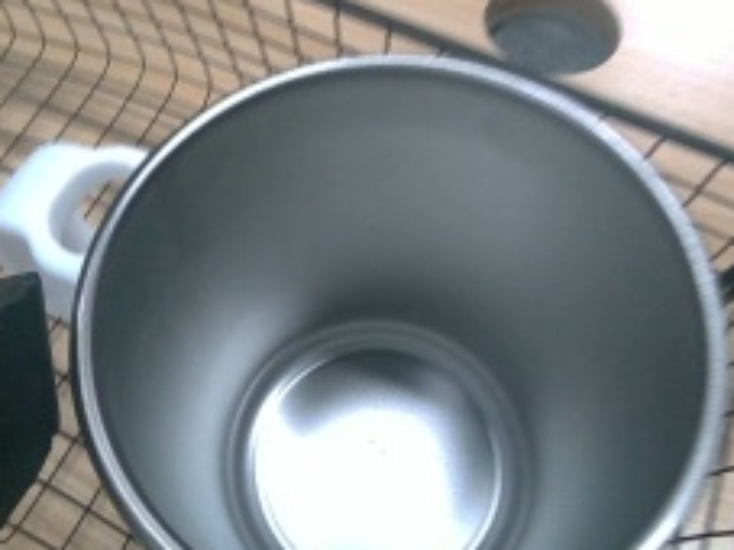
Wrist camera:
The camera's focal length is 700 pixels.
the spot at pixel (515, 215) depth from viewpoint:
0.127 m
the spot at pixel (641, 263) depth from viewpoint:
0.110 m
the white handle at pixel (46, 208) depth from viewpoint:
0.113 m
the spot at pixel (202, 215) depth from viewpoint:
0.115 m
the spot at pixel (405, 228) depth from viewpoint:
0.136 m
the spot at pixel (383, 351) depth from viewpoint:
0.150 m
sensor-to-spot at pixel (66, 8) distance:
0.257 m
lens-to-spot at pixel (725, 241) distance:
0.218 m
